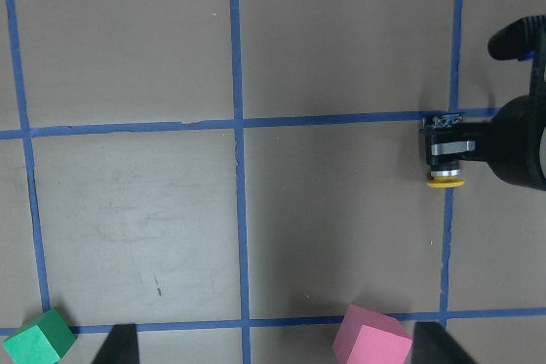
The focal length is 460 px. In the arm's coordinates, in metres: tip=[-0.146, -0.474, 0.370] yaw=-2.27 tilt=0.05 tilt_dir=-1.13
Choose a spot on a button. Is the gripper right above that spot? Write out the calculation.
Button: pixel (446, 173)
Going straight down, the gripper lands at: (253, 202)
Gap right in the image ≈ 0.205 m
Gap up in the image ≈ 0.031 m
Image right, in the arm's axes = (cos(yaw), sin(yaw)) = (cos(-2.27), sin(-2.27)) = (-0.644, -0.765)
Image up, in the arm's axes = (-sin(yaw), cos(yaw)) = (0.765, -0.644)
Move = gap right * image right + gap up * image up = 0.205 * (-0.644, -0.765) + 0.031 * (0.765, -0.644) = (-0.108, -0.177) m
Goal = tip + move = (-0.146, -0.474) + (-0.108, -0.177) = (-0.254, -0.651) m
Length of the move = sqrt((-0.108)^2 + (-0.177)^2) = 0.207 m
Lined up (within 0.02 m)? 0.207 >= 0.02, so no
